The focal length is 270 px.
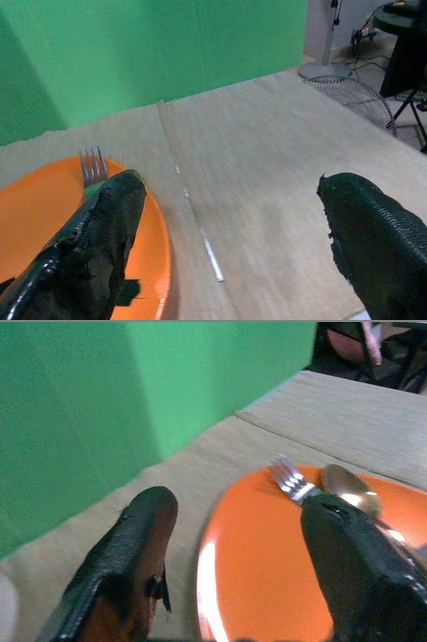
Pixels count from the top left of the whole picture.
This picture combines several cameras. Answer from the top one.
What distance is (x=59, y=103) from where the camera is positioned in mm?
364

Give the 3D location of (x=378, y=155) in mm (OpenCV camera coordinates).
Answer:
(164, -3, 267)

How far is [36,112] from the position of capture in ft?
1.19

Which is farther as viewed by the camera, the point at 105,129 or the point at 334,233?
the point at 105,129

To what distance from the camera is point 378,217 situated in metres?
0.07

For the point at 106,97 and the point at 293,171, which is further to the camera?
the point at 106,97

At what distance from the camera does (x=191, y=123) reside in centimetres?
35.3

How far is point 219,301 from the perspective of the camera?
0.593ft

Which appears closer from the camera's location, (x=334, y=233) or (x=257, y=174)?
(x=334, y=233)

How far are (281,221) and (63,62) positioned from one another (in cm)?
31.7

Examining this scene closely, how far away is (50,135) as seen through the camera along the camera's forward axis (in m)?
0.38

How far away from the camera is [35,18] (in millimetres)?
306

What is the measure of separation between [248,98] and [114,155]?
0.640 ft

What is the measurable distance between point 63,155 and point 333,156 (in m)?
0.31

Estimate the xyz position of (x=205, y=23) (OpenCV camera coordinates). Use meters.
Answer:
(-0.008, -0.181, 0.363)

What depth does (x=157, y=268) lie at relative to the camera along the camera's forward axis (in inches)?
7.36

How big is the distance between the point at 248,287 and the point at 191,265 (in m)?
0.04
